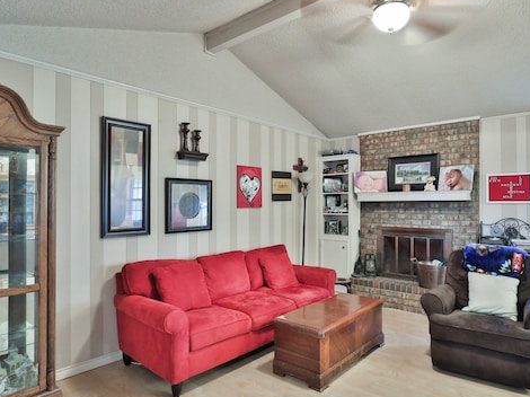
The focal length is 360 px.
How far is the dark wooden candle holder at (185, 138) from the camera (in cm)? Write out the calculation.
Edge pixels: (184, 122), (184, 150)
True size ≈ 30.1 cm
Size in the image = 150 - 122 = 28 px
Distance from the camera = focal length · true size / size in the image = 360 · 30.1 / 28 = 387.0 cm
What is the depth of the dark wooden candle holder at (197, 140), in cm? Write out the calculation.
Edge pixels: (197, 129), (196, 151)
True size ≈ 23.8 cm
Size in the image = √((197 - 196)² + (151 - 129)²) = 22 px
Distance from the camera = focal length · true size / size in the image = 360 · 23.8 / 22 = 389.5 cm
